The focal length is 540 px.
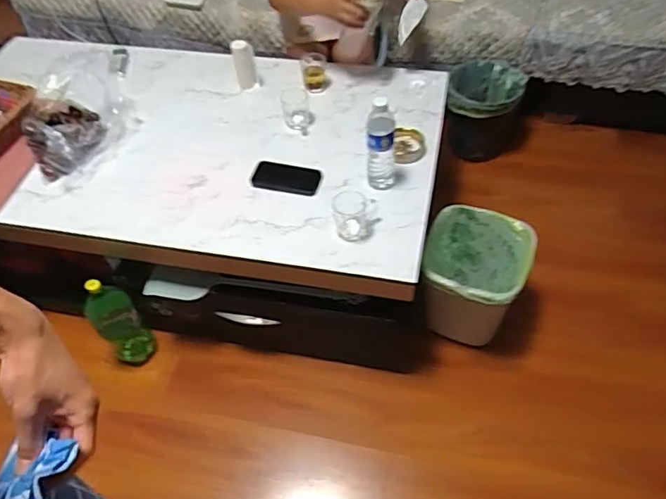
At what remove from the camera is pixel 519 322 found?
1.436m

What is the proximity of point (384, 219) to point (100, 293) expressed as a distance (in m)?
0.690

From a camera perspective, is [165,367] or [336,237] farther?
[165,367]

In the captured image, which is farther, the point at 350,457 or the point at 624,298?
the point at 624,298

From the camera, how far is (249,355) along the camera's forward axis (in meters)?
1.454

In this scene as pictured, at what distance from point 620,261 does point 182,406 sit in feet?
4.199

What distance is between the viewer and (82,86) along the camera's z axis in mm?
1322

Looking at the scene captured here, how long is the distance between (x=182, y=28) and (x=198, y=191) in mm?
909

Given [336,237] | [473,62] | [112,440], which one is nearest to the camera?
[336,237]

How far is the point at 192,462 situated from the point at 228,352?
0.290 meters

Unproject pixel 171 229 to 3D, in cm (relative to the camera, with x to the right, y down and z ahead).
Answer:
(-35.1, -4.3, 118.3)

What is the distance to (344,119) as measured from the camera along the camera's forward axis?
138.4 cm

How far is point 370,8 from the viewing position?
128.8 centimetres

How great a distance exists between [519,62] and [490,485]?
1261 millimetres

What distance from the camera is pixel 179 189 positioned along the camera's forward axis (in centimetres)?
125.3

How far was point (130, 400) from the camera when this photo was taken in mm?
1353

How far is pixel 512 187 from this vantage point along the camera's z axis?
1.752m

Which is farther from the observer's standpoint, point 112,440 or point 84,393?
point 112,440

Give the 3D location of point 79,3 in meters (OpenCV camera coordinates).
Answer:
(-0.874, -0.847, 1.886)

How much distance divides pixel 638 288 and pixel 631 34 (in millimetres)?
763

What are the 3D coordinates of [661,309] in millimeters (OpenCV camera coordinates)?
(888, 162, 1456)

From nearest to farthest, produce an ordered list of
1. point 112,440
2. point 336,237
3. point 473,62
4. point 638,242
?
point 336,237, point 112,440, point 638,242, point 473,62

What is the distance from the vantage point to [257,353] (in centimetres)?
145.5
